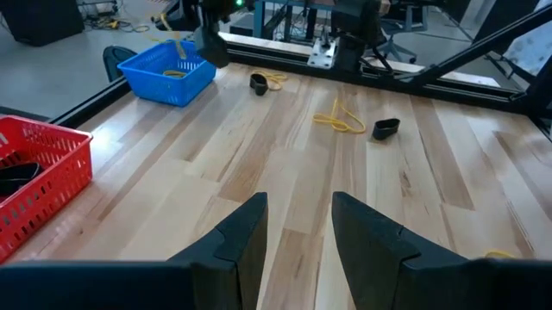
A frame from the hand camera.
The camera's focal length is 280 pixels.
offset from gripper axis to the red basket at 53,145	left: 26 cm, down: 4 cm
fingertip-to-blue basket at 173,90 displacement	left: 17 cm, up: 1 cm, forward: 34 cm
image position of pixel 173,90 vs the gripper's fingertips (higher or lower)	higher
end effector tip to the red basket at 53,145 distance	33 cm
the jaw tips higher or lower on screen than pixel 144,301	higher
